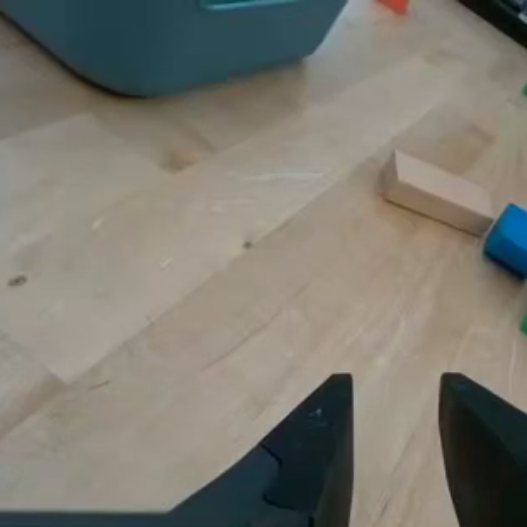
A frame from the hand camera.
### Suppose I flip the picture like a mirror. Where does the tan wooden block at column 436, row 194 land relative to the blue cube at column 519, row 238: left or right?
Right.

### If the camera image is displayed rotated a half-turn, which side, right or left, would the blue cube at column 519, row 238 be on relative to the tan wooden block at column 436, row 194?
Left.

